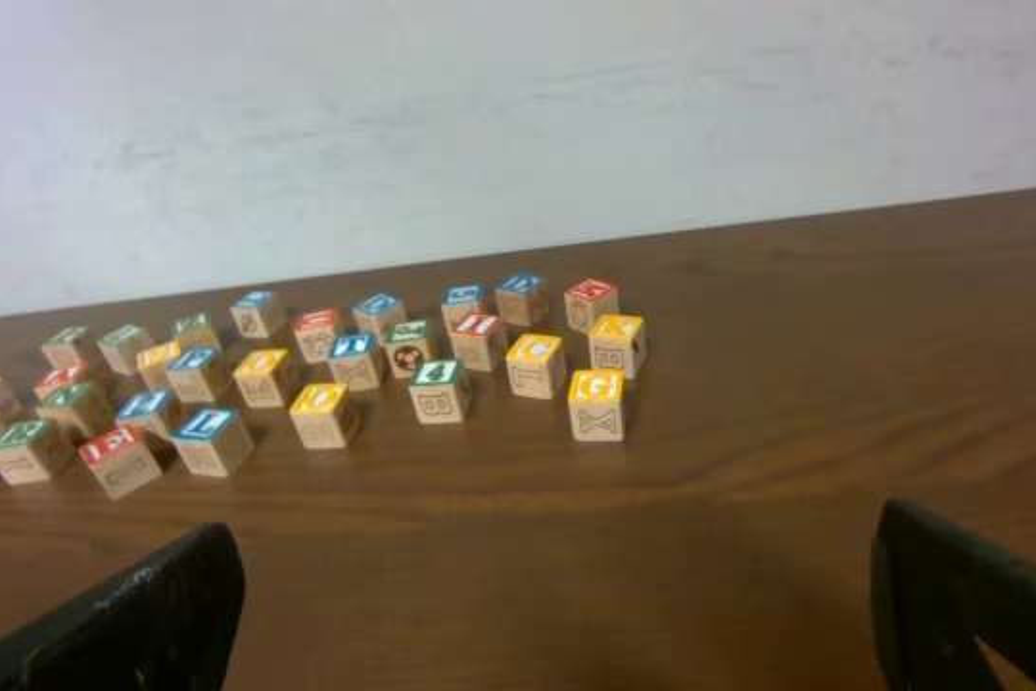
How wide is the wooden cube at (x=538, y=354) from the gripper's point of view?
3.7 cm
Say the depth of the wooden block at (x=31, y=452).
39.7 cm
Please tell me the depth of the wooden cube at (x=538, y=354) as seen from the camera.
39.8 cm
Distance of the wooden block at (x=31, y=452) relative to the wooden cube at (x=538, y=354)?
33.3 cm
